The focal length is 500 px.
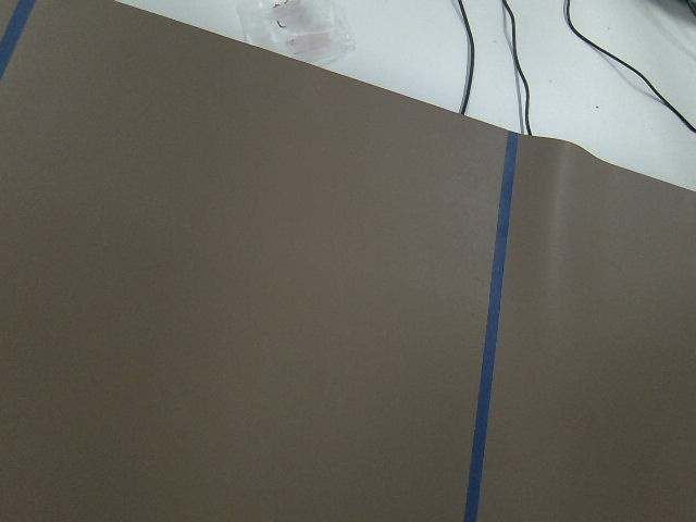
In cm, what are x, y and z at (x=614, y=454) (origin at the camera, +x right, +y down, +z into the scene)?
(21.9, 15.7, 41.3)

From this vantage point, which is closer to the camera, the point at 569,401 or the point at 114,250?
the point at 114,250

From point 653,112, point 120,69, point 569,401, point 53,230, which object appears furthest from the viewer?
point 653,112

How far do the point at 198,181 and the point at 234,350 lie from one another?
0.127m

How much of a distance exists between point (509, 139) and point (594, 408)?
240mm

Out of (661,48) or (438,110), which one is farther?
(661,48)

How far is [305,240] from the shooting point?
38.3 centimetres

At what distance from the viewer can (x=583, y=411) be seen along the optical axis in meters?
0.414

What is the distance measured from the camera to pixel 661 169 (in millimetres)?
631

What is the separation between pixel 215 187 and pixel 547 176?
11.28 inches

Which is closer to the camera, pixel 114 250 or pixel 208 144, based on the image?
pixel 114 250

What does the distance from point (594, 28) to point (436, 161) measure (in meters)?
0.399

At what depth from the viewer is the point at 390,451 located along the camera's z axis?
366 millimetres

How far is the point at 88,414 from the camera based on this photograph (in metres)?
0.322

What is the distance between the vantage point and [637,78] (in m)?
0.654

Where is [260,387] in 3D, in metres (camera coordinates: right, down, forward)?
(-0.061, 0.087, 0.352)

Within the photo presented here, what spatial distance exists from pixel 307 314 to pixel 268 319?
2.9cm

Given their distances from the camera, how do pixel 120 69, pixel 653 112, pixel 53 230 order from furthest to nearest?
1. pixel 653 112
2. pixel 120 69
3. pixel 53 230

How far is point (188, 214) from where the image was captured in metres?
0.365

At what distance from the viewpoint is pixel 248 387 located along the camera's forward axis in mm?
350

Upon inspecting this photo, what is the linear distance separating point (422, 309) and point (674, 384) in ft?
0.803

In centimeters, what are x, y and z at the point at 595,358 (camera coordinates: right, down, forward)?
(21.0, 8.1, 42.7)

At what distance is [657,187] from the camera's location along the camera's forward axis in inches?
18.96
